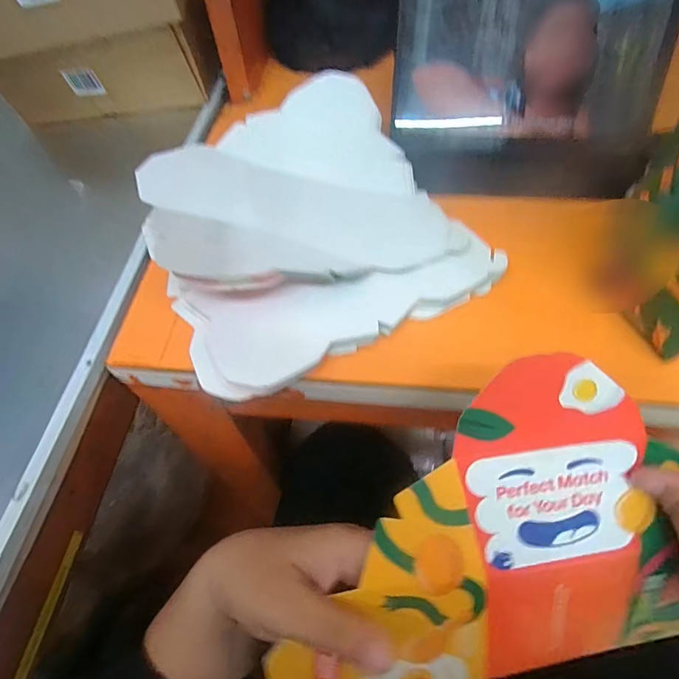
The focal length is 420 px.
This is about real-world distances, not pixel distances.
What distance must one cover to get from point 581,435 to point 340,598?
0.490ft

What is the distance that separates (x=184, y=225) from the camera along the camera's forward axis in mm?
359

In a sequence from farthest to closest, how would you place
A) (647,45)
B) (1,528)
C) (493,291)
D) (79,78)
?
(79,78)
(647,45)
(493,291)
(1,528)

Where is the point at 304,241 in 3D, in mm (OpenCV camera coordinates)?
(-30, -84, 363)

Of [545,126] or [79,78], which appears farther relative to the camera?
[79,78]

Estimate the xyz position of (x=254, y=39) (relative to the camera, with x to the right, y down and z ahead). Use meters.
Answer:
(-0.108, -0.384, 0.542)

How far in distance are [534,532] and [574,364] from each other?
0.296 ft

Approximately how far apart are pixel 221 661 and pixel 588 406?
0.845 feet

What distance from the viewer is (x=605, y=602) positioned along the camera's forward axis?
0.238m

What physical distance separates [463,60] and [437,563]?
17.53 inches

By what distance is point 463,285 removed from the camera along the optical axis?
0.346 metres

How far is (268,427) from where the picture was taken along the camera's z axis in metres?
0.570

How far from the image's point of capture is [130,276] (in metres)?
0.385

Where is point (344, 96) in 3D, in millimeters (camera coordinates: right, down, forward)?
(5, -244, 425)

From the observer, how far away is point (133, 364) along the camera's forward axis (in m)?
0.337

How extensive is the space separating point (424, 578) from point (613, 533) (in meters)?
0.104

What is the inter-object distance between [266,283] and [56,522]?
234 mm

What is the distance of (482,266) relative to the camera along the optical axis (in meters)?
0.351

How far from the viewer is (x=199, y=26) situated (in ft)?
1.575

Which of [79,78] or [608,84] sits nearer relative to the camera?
[608,84]

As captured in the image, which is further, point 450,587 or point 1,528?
point 1,528

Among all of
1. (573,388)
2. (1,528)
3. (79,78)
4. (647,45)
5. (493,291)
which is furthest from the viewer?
(79,78)

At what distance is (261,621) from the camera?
20.4 centimetres
